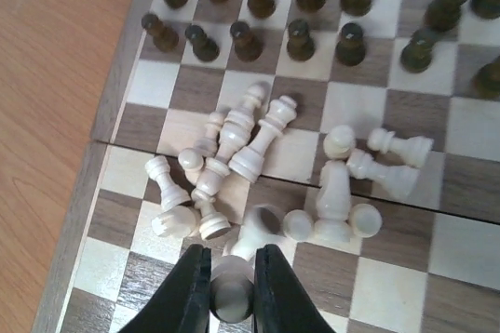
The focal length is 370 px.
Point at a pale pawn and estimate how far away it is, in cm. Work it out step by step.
Pixel: (413, 149)
Edge pixels: (370, 135), (427, 154)
Apparent size = sqrt((427 - 370)**2 + (154 - 135)**2) = 60 px
Actual size ~ 2.7 cm
Depth = focal length * actual size / apparent size = 370 * 2.7 / 60 = 16.7 cm
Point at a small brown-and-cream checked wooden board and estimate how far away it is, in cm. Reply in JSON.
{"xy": [434, 288], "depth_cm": 16.6}
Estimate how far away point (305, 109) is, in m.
0.202
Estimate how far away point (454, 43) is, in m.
0.189
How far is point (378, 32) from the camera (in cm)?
20.1
